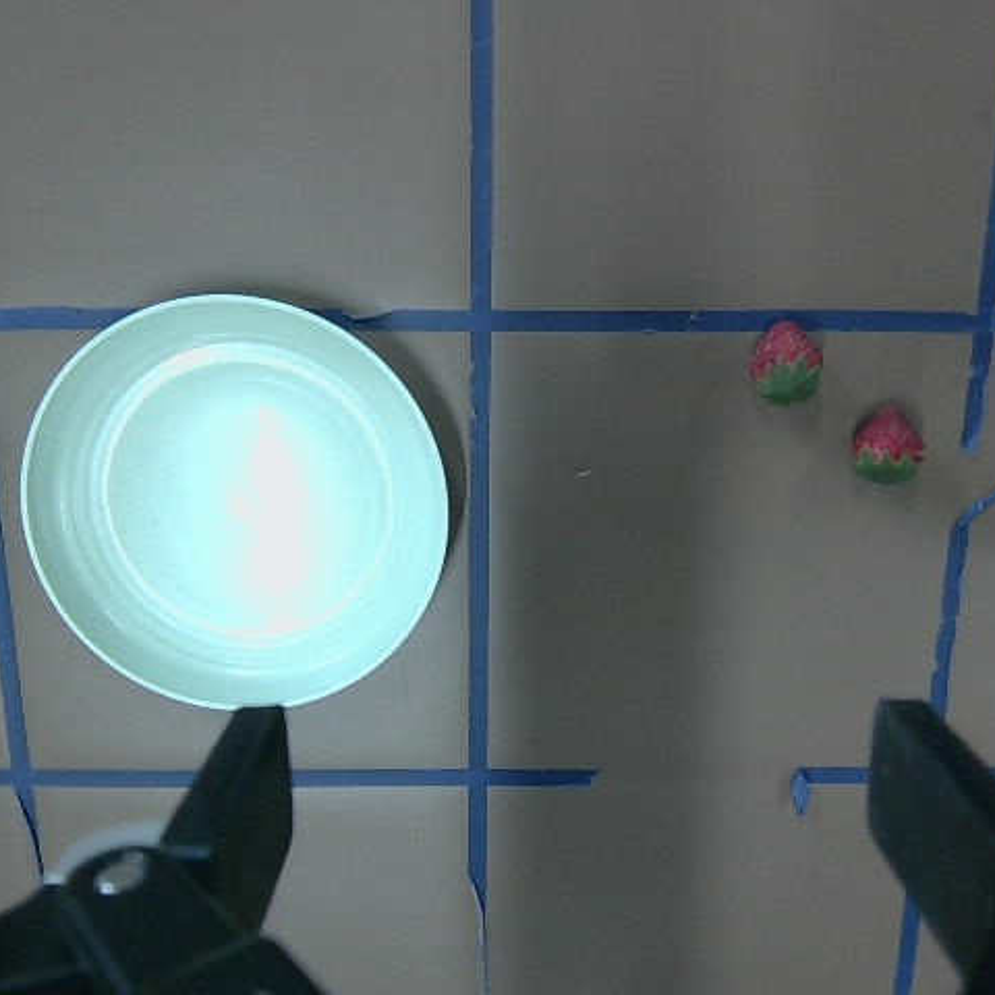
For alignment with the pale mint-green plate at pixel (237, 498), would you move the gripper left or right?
left

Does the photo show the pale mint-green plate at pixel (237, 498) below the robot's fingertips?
no

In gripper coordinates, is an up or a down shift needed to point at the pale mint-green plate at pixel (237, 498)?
down

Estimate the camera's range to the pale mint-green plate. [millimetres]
461 millimetres

